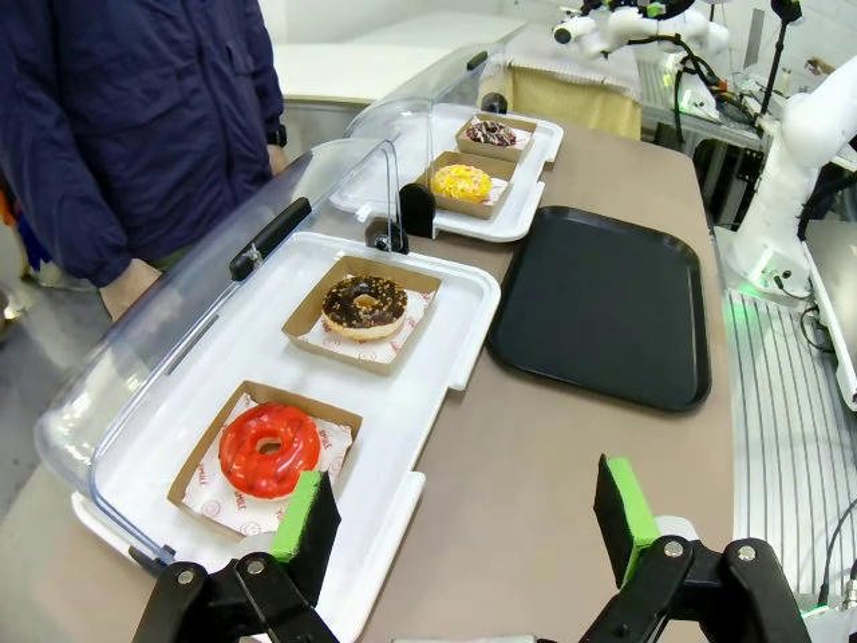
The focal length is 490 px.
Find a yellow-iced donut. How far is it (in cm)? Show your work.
Location: (457, 181)
Opposite edges: (432, 176), (490, 188)
Apparent span = sqrt((490 - 432)^2 + (188 - 176)^2) = 59 px
Physical span ≈ 9.1 cm
Distance from the camera = focal length * physical span / apparent span = 490 * 9.1 / 59 = 75.6 cm
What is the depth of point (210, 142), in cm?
62.4
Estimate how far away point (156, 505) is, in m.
0.38
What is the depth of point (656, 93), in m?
1.64
